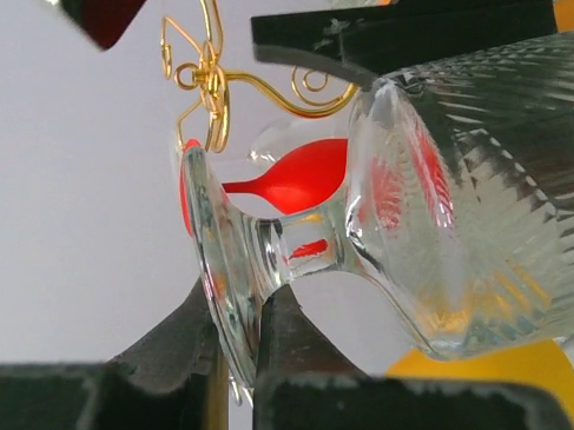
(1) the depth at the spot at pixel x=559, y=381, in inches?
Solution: Looks like 11.0 in.
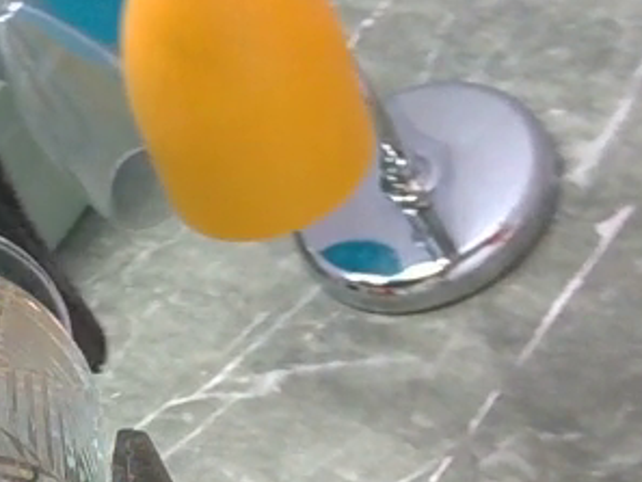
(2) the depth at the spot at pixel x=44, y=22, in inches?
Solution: Looks like 14.2 in.
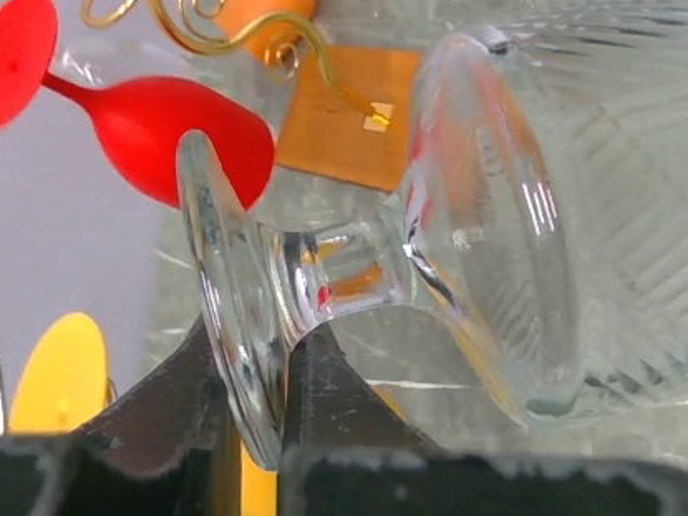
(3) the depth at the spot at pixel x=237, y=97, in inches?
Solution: Looks like 29.5 in.
